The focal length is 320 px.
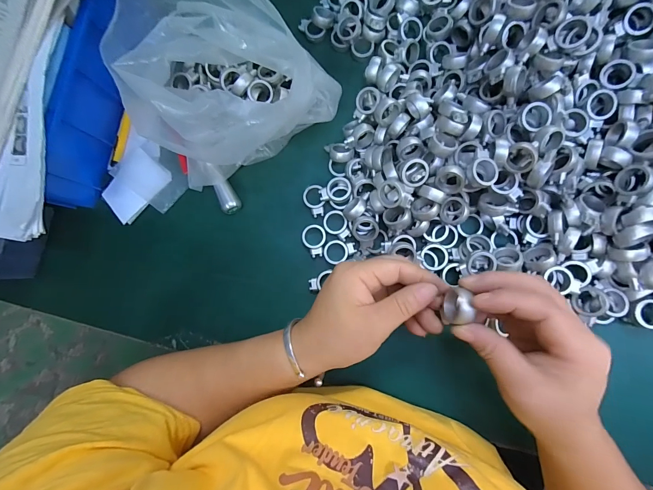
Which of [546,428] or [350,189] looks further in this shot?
[350,189]

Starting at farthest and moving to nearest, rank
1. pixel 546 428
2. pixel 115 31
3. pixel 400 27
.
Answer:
pixel 400 27 > pixel 115 31 > pixel 546 428

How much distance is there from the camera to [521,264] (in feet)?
0.94

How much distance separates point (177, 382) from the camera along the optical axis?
0.25 m

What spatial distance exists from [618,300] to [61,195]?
54.2 cm

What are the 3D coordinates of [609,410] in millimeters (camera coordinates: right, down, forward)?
(268, 157, 300)

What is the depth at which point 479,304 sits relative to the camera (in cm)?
20.7

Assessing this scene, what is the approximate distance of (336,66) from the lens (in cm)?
36.7

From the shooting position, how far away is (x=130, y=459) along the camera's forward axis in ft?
0.60

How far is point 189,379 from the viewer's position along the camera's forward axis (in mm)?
252

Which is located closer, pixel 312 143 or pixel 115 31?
pixel 115 31

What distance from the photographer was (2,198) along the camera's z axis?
29.5 centimetres

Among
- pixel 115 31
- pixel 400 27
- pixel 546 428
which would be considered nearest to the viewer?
pixel 546 428

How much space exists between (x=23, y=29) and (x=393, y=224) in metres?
0.37

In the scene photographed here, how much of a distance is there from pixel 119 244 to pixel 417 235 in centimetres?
34.4

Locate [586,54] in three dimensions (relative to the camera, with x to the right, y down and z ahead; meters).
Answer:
(0.231, -0.169, 0.281)

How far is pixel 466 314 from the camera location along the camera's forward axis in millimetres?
216

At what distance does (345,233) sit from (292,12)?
0.915ft

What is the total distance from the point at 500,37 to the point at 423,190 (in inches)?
6.23

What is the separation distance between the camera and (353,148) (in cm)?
33.4

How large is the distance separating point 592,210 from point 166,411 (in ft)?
1.27

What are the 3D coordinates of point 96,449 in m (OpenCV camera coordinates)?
(-0.128, 0.114, 0.176)

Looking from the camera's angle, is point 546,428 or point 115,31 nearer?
point 546,428
